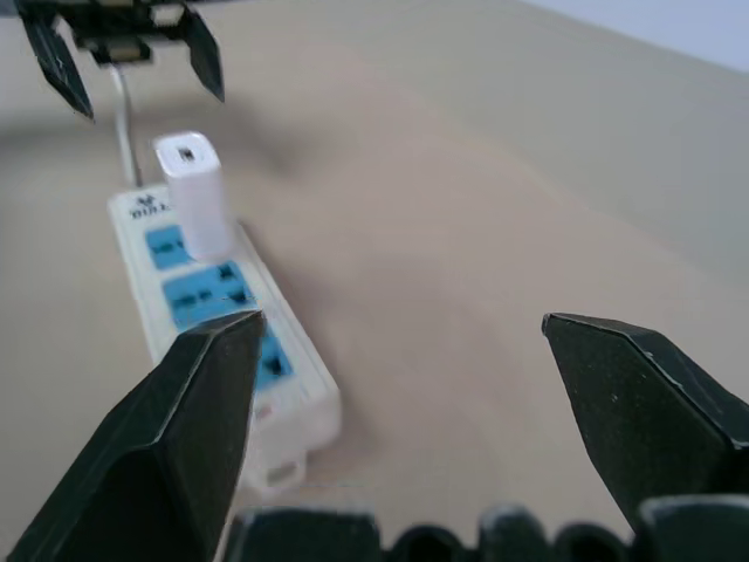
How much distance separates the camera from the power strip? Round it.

Around 21 cm.

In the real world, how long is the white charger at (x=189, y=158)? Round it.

Around 6 cm.

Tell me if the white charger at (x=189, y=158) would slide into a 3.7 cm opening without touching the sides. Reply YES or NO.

YES.

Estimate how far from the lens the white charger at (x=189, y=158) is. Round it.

Around 20 cm.

